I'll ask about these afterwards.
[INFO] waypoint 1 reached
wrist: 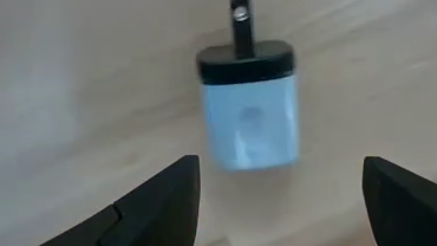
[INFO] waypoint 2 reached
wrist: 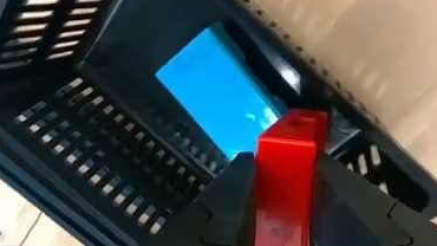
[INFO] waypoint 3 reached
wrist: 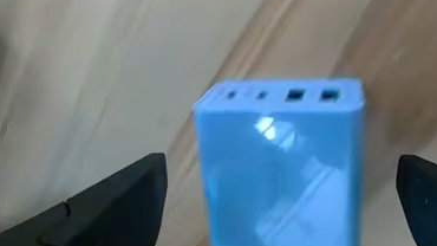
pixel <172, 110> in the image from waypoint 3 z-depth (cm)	13.7
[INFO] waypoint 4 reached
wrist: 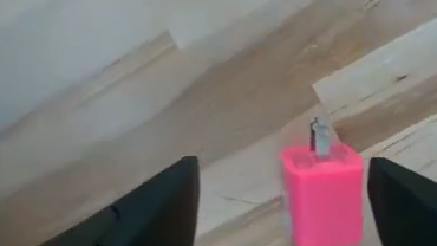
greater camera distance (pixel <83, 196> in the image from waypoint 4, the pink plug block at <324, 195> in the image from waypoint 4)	pixel <83, 196> in the image from waypoint 4
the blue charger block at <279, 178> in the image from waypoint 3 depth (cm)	10.4
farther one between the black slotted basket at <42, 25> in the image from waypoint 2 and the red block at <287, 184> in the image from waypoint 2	black slotted basket
